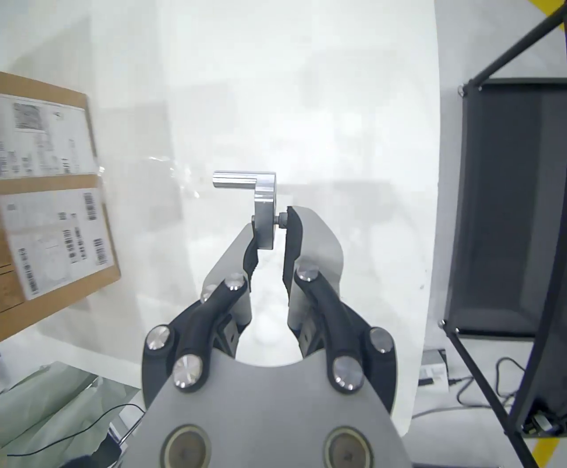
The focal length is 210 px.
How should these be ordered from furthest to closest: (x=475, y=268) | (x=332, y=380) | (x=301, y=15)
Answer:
(x=475, y=268) > (x=301, y=15) > (x=332, y=380)

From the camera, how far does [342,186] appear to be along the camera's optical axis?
178 mm

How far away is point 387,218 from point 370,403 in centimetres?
15.1

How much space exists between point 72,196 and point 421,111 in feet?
1.146

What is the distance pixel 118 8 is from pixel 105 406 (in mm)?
1042

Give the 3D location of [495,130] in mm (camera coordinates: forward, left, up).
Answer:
(519, -609, 255)

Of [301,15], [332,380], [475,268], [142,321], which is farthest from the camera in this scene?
[475,268]

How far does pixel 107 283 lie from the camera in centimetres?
26.0

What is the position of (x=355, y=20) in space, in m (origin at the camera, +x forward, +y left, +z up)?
(0.152, -0.063, 0.159)

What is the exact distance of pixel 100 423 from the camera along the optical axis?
60.9 cm

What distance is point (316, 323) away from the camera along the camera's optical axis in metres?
0.075

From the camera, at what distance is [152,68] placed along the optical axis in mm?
205

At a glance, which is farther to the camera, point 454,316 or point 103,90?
point 454,316

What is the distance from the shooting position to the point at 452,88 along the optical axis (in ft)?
1.870

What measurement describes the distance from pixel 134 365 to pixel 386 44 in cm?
50.6

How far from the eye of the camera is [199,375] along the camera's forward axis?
0.180ft

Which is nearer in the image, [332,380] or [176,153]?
[332,380]

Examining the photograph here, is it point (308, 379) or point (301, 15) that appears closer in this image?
point (308, 379)

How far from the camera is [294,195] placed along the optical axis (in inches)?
7.51

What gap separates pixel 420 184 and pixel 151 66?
279 mm

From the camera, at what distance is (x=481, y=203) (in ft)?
1.826

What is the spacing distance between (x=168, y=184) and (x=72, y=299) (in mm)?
169

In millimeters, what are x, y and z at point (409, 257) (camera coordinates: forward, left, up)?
(176, -116, -29)
